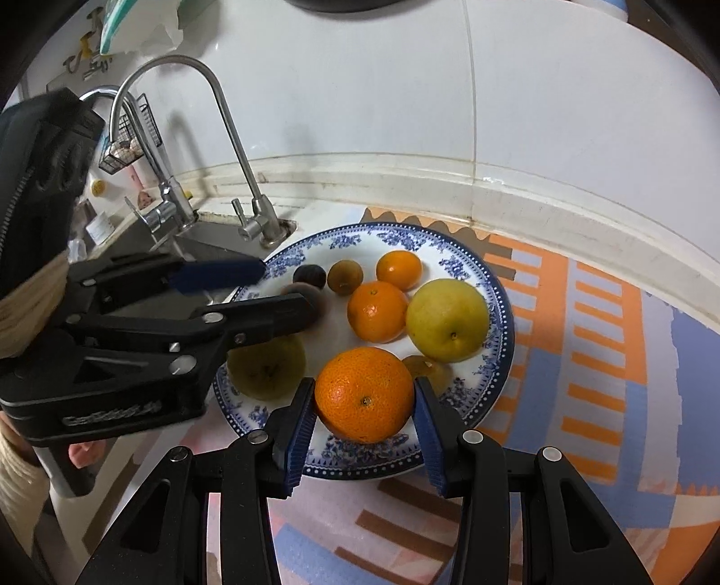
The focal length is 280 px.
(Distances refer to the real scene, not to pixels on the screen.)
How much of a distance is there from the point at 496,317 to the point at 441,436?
117 millimetres

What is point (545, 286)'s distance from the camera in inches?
7.52

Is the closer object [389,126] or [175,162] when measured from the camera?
[389,126]

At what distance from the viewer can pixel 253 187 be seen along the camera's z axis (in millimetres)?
273

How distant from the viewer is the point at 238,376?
0.142 metres

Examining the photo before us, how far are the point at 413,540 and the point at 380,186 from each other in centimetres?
31.5

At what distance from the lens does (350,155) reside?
291 millimetres

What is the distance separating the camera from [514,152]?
19.6 cm

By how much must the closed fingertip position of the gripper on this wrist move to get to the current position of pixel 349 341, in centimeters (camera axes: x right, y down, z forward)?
(-1.1, -1.5, 5.8)

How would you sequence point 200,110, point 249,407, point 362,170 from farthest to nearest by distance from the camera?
point 200,110 > point 362,170 > point 249,407

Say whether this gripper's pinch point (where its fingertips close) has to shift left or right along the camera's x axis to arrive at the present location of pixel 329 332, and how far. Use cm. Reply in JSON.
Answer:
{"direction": "left", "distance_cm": 2.6}

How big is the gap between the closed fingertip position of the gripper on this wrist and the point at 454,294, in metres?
0.067

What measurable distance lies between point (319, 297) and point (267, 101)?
290 mm

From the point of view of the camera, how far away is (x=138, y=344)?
69 millimetres

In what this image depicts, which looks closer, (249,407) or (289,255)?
(249,407)

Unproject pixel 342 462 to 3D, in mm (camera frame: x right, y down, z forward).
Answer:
(-11, 78, 126)

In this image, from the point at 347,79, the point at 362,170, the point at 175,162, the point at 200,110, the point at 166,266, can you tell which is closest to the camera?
the point at 166,266

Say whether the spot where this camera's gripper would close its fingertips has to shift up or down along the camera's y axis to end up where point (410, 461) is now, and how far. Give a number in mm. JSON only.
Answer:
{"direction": "down", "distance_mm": 38}

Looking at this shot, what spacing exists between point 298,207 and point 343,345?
0.780 feet

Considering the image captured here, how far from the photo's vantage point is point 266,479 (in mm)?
63

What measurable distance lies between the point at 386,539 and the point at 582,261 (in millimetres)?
270

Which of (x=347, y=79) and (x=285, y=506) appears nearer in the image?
(x=285, y=506)

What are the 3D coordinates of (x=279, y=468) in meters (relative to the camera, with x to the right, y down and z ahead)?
(-0.024, 0.046, 0.068)

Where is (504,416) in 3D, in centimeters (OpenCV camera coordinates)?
(8.1, 6.2, 13.7)

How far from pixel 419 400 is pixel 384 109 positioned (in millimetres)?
268

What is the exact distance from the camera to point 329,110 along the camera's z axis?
0.829 ft

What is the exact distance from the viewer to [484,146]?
208mm
